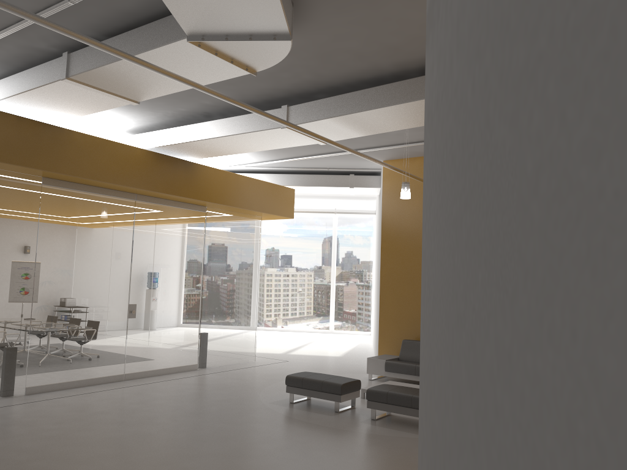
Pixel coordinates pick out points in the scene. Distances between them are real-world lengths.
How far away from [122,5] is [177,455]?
458 cm

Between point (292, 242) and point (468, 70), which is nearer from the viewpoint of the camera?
point (468, 70)

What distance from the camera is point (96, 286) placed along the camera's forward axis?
356 inches

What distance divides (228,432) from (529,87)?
6.06 metres

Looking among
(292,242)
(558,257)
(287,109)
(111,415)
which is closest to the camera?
(558,257)

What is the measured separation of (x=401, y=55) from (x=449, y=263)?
179 inches

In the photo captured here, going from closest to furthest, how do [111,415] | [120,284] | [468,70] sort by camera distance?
[468,70] < [111,415] < [120,284]

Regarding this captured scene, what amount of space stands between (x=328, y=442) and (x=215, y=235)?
6039 millimetres

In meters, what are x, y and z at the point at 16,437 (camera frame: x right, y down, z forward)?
(-3.27, 2.23, 5.98)

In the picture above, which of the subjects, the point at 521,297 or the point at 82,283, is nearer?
the point at 521,297

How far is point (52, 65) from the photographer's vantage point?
6.58 meters

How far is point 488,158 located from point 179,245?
9370mm

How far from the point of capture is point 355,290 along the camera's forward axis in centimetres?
1959

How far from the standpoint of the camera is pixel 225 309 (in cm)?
1150

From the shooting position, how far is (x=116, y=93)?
22.5 feet

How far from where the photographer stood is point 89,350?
892 centimetres

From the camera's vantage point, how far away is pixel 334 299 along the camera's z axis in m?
19.6

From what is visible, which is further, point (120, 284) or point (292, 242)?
point (292, 242)

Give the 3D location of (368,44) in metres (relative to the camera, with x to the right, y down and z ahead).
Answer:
(0.61, -2.14, 6.08)

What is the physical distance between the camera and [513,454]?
1347 mm

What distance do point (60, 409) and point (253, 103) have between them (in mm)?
5095

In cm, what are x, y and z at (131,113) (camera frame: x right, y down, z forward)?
(-302, -201, 900)

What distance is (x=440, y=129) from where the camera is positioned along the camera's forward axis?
2.83 metres
